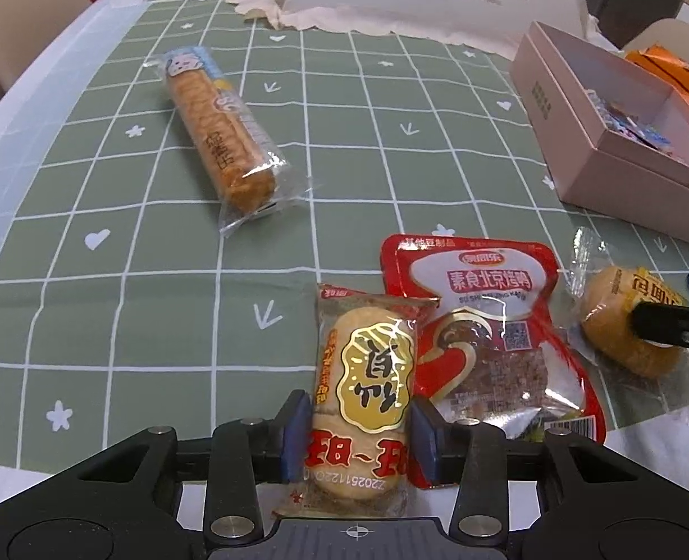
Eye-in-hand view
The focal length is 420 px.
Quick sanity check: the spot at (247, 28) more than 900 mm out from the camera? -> No
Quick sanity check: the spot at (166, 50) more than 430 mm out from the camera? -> No
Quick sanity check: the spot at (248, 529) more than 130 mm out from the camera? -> No
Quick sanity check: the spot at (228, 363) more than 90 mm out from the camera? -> Yes
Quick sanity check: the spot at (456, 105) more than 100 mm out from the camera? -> Yes
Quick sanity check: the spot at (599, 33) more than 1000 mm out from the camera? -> No
